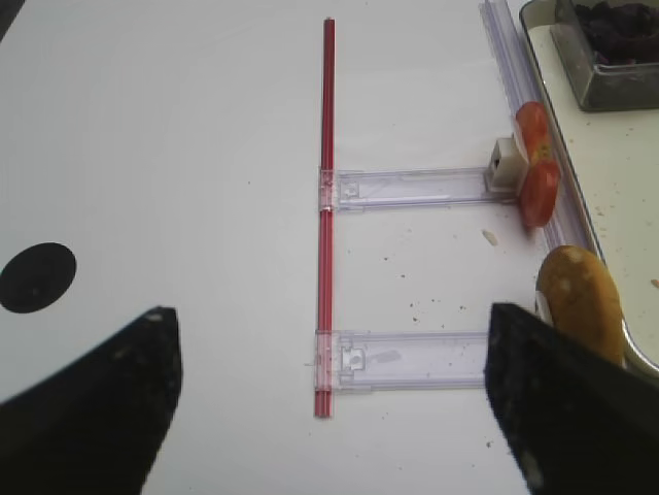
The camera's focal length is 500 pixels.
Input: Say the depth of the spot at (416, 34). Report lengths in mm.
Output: 506mm
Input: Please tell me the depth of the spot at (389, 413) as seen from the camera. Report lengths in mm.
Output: 313mm
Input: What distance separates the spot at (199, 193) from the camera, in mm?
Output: 420mm
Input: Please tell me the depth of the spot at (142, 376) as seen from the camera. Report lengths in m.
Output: 0.099m
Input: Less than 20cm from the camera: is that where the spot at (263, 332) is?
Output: no
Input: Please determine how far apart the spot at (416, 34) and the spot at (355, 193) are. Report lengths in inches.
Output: 8.0in
